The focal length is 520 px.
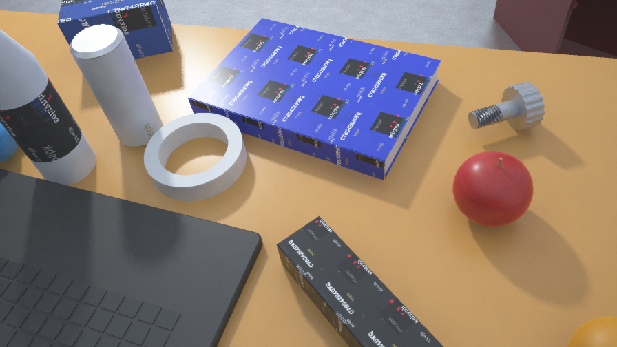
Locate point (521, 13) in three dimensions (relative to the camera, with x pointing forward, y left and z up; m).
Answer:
(1.707, -0.706, 0.530)

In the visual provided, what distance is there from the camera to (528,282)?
444 millimetres

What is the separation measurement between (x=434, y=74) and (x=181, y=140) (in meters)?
0.301

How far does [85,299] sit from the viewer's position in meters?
0.461

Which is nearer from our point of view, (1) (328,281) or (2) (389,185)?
(1) (328,281)

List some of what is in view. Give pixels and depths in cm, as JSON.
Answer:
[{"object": "book", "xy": [321, 94], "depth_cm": 57.7}, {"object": "bolt", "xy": [512, 109], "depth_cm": 53.3}, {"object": "box", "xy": [127, 15], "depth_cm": 65.3}]

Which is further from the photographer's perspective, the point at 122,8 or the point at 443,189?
the point at 122,8

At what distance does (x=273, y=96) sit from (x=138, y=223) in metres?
0.201

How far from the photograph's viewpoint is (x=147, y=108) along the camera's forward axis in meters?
0.568

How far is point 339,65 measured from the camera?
1.987 feet

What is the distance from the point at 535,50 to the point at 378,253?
146.5cm

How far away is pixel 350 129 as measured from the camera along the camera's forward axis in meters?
0.538

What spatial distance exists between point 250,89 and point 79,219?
230 millimetres

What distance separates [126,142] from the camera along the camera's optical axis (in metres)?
0.586

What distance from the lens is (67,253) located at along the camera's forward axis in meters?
0.496

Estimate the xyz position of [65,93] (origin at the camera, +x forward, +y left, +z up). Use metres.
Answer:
(0.671, 0.316, 0.104)

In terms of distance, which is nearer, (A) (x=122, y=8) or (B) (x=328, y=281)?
(B) (x=328, y=281)

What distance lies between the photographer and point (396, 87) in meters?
0.572
